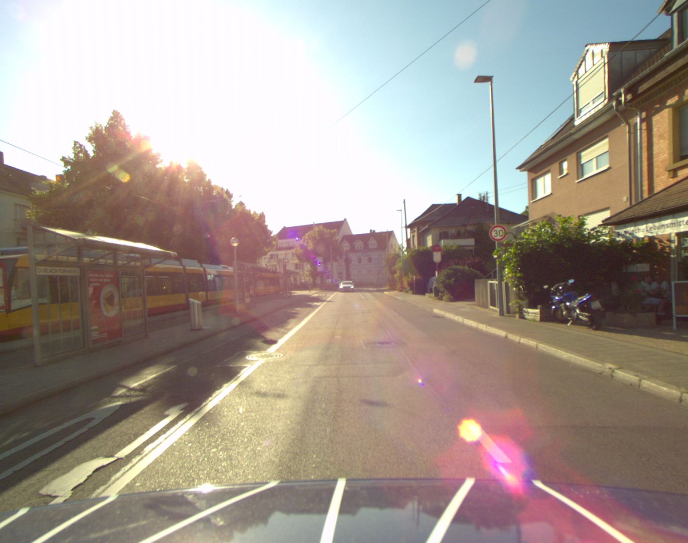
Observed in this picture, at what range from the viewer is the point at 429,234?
46.3 metres

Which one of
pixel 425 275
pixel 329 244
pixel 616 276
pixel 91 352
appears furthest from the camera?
pixel 329 244

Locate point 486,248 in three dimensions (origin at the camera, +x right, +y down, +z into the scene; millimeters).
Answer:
(15474, -2433, 41472)

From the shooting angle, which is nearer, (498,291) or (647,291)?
(647,291)

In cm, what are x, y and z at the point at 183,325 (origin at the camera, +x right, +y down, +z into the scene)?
(-700, 239, 1638)

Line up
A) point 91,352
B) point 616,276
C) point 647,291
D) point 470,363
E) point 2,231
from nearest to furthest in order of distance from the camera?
point 470,363
point 91,352
point 647,291
point 616,276
point 2,231

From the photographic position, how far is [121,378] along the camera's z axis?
719 cm

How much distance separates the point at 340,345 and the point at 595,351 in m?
5.67

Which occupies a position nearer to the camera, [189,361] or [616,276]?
[189,361]

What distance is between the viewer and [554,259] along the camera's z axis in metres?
12.9

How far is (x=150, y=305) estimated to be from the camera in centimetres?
1982

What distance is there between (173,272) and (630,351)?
22.2 metres

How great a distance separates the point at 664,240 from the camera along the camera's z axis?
12230 mm

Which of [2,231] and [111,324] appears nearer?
[111,324]

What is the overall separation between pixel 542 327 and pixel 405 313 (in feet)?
27.0

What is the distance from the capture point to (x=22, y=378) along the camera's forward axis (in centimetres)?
690

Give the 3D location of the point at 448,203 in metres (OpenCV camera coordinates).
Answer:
(14.08, -9.10, 52.08)

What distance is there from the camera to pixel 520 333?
10.5m

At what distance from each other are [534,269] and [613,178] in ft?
18.1

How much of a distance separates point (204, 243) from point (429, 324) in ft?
96.2

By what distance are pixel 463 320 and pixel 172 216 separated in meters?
24.7

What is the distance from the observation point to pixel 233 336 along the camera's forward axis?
12577mm

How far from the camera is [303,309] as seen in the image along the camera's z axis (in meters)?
22.8
